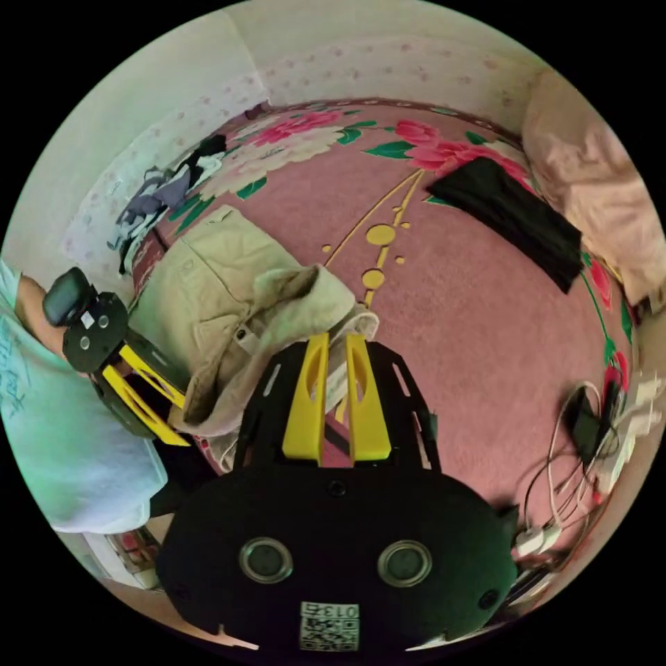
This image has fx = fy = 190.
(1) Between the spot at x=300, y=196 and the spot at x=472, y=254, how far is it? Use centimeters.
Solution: 34 cm
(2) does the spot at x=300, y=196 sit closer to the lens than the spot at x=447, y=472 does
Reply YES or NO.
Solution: NO
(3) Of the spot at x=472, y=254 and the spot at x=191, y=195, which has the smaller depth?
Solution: the spot at x=472, y=254
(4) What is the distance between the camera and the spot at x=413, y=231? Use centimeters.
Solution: 26 cm
